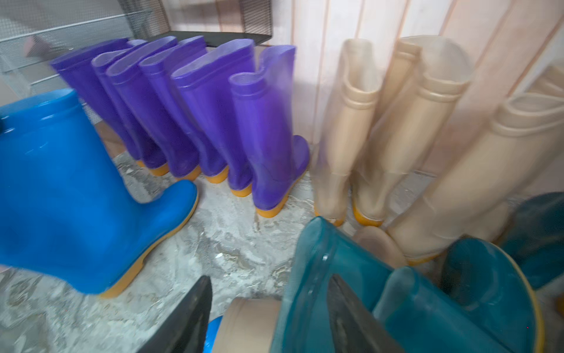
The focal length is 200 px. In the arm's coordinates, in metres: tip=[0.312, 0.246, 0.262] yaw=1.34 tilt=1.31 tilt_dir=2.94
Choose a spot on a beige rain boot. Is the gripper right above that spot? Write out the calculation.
Beige rain boot: pixel (349, 113)
Spot straight below the gripper: (282, 340)
Error right in the image ~ 0.082 m
Error up in the image ~ 0.161 m
Image right, in the arm's axes = (cos(yaw), sin(yaw)) = (cos(1.34), sin(1.34)) = (0.229, 0.973)
Image up, in the arm's axes = (-sin(yaw), cos(yaw)) = (-0.973, 0.229)
Move = error right * image right + error up * image up = 0.082 * (0.229, 0.973) + 0.161 * (-0.973, 0.229) = (-0.138, 0.117) m
Goal = tip + move = (0.312, 0.246) + (-0.138, 0.117) = (0.174, 0.363) m
Distance to move = sqrt((-0.138)**2 + 0.117**2) = 0.181 m
Lined up (within 0.02 m)? 0.181 >= 0.02, so no
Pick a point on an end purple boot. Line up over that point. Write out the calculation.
End purple boot: pixel (277, 151)
Spot straight below the gripper: (282, 340)
Error right in the image ~ 0.000 m
Error up in the image ~ 0.214 m
Image right, in the arm's axes = (cos(yaw), sin(yaw)) = (cos(1.34), sin(1.34)) = (0.229, 0.973)
Image up, in the arm's axes = (-sin(yaw), cos(yaw)) = (-0.973, 0.229)
Move = error right * image right + error up * image up = 0.000 * (0.229, 0.973) + 0.214 * (-0.973, 0.229) = (-0.208, 0.049) m
Goal = tip + move = (0.312, 0.246) + (-0.208, 0.049) = (0.104, 0.295) m
Distance to move = sqrt((-0.208)**2 + 0.049**2) = 0.214 m
Lined up to begin with (within 0.02 m)? 0.214 >= 0.02, so no
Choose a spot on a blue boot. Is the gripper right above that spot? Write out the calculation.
Blue boot: pixel (79, 233)
Spot straight below the gripper: (282, 340)
Error right in the image ~ -0.278 m
Error up in the image ~ 0.112 m
Image right, in the arm's axes = (cos(yaw), sin(yaw)) = (cos(1.34), sin(1.34)) = (0.229, 0.973)
Image up, in the arm's axes = (-sin(yaw), cos(yaw)) = (-0.973, 0.229)
Move = error right * image right + error up * image up = -0.278 * (0.229, 0.973) + 0.112 * (-0.973, 0.229) = (-0.173, -0.245) m
Goal = tip + move = (0.312, 0.246) + (-0.173, -0.245) = (0.139, 0.001) m
Distance to move = sqrt((-0.173)**2 + (-0.245)**2) = 0.300 m
Lined up (within 0.02 m)? 0.300 >= 0.02, so no
